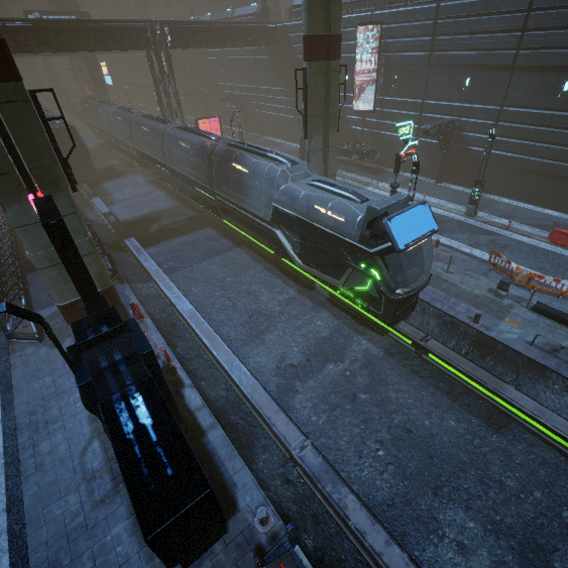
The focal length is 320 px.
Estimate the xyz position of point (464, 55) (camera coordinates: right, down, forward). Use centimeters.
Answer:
(1257, -1586, 2119)

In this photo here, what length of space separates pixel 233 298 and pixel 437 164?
68.5ft

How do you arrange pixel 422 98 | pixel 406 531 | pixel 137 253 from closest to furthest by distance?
pixel 406 531
pixel 137 253
pixel 422 98

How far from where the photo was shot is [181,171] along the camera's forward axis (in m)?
25.0

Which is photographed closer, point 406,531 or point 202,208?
point 406,531

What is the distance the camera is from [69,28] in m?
24.7

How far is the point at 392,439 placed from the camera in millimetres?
10748

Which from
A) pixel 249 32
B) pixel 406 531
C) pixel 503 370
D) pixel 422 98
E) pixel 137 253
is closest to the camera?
pixel 406 531

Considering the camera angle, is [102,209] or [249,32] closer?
[102,209]

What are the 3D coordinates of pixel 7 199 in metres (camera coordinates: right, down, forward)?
(-9.36, -2.91, 11.30)

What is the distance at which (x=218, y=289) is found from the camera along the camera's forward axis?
709 inches

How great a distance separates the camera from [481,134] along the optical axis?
22.5 meters

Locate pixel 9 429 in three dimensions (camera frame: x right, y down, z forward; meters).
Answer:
(-8.69, 4.59, 10.90)

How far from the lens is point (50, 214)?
9303mm

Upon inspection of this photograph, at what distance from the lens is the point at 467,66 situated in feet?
70.1

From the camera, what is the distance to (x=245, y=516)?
8.45 meters

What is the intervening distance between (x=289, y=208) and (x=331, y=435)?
9719 mm

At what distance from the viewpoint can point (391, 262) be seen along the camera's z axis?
1302 cm

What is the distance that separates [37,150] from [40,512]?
427 inches

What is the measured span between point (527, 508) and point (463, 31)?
87.6ft

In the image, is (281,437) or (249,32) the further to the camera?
(249,32)

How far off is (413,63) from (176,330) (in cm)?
2615

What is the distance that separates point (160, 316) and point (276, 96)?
33.8 meters
